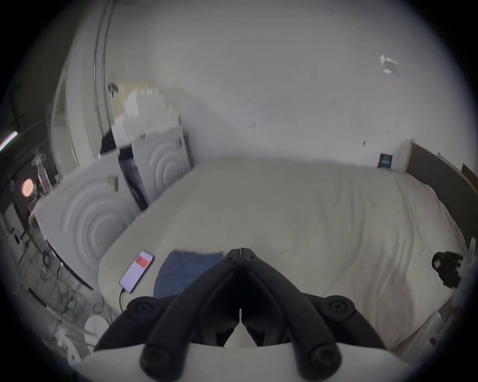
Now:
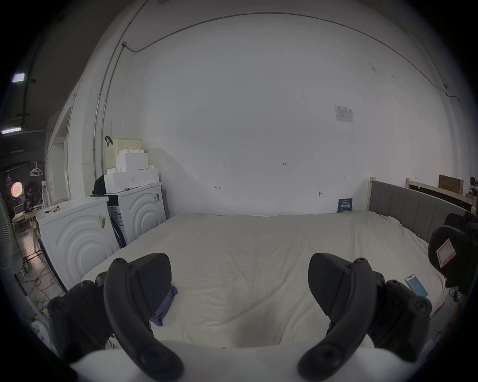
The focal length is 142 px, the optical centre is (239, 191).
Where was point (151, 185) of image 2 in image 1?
[172, 129]
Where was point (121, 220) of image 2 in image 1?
[139, 175]
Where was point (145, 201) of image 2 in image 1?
[165, 149]
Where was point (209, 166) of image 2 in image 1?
[242, 101]
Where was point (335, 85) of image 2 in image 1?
out of view
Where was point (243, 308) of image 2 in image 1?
[328, 279]
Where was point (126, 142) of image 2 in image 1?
[135, 85]
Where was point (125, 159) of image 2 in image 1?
[136, 102]
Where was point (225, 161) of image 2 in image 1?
[262, 96]
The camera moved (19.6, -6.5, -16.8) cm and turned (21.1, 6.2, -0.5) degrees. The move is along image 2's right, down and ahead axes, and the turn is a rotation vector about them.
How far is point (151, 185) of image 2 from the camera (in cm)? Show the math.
Match in image 1: (172, 129)
Lens distortion: too large to triangulate
Depth by eye ~ 119.3 cm
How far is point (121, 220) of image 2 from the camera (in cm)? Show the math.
Match in image 1: (139, 175)
Lens distortion: too large to triangulate
Depth by eye ~ 81.8 cm
